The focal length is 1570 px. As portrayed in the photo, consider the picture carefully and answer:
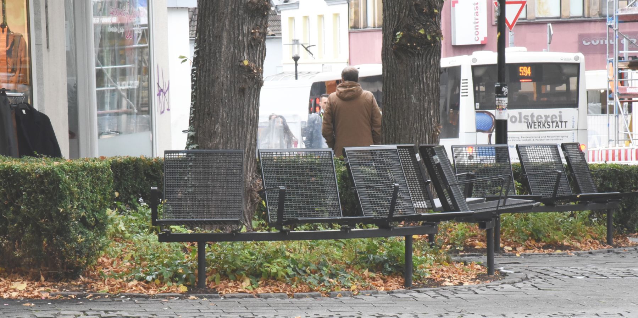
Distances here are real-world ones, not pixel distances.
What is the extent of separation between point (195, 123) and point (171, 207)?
2822 millimetres

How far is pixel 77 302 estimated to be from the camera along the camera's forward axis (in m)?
11.5

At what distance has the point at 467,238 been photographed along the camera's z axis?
1787 cm

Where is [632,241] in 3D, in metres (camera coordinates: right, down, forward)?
(3.90, 1.03, 19.58)

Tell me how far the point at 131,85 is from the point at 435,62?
12145mm

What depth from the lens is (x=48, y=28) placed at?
2345 centimetres

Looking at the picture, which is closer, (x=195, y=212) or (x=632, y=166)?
(x=195, y=212)

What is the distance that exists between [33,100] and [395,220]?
35.1ft

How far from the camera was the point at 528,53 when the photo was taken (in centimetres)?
4350

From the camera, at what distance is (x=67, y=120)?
2498 centimetres

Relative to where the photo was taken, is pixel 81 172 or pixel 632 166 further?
pixel 632 166

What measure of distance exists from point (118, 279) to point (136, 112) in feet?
59.7

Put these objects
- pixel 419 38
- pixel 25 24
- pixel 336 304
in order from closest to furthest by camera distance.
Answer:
pixel 336 304 → pixel 419 38 → pixel 25 24

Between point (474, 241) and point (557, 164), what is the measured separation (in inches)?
73.1

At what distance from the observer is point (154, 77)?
31.9 m

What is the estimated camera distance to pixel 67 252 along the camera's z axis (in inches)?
490

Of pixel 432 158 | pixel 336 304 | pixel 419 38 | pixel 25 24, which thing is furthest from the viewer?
pixel 25 24

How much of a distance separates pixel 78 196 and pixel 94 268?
1.05 metres

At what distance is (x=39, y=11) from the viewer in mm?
23094

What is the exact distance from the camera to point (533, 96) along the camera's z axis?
43.0 m

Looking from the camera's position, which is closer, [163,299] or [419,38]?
[163,299]

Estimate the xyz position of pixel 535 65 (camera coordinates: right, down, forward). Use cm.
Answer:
(595, -256, 4331)

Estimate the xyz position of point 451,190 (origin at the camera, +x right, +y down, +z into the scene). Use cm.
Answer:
(118, 28, 1400)
